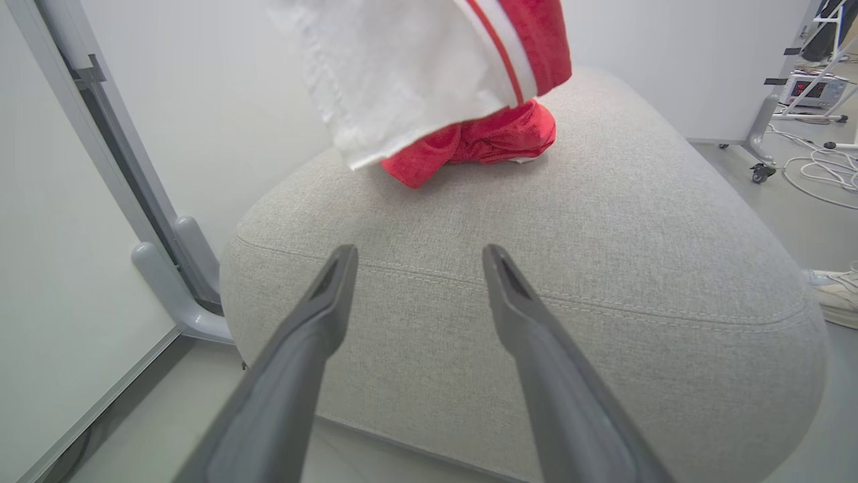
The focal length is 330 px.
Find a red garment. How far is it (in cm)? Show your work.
Location: (511, 135)
Edges: (389, 173), (554, 121)
Span in the image = √((554 − 389)² + (173 − 121)²) = 173 px
True span ≈ 17.0 cm
Distance = focal length × true span ÷ span in the image = 330 × 17.0 ÷ 173 = 32.4 cm
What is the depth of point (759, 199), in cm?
94.3
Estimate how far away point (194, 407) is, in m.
0.518
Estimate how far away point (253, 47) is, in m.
0.653
